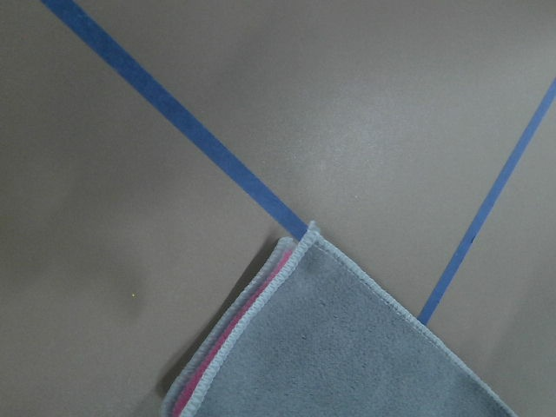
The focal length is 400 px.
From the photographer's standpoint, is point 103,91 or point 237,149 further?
point 237,149

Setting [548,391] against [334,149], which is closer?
[334,149]

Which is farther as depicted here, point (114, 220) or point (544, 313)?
point (544, 313)

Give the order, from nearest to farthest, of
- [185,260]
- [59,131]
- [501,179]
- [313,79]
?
1. [59,131]
2. [185,260]
3. [313,79]
4. [501,179]

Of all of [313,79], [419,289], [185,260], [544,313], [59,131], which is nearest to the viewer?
[59,131]

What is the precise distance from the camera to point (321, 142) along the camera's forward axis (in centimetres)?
23.2

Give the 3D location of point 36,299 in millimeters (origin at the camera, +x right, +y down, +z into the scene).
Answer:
(-105, 39, 174)

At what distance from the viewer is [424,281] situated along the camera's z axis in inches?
10.61

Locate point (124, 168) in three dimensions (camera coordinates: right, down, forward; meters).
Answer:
(-0.071, -0.020, 0.188)

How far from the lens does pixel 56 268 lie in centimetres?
17.7

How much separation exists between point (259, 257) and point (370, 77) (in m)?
0.128

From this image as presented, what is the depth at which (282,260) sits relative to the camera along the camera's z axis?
0.221m

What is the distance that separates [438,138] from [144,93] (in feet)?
0.619

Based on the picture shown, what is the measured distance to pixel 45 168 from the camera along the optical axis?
174 mm

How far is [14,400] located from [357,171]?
8.08 inches

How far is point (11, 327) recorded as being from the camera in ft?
0.560

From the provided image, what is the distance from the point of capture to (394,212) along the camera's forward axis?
25.7 centimetres

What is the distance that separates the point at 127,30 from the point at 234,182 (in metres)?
0.087

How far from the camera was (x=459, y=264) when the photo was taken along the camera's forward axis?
0.283m

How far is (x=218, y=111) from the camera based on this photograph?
0.206 m

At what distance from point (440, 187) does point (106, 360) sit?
0.225 metres

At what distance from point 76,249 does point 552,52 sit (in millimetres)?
370

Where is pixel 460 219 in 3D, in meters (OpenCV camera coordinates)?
(0.127, 0.006, 0.282)
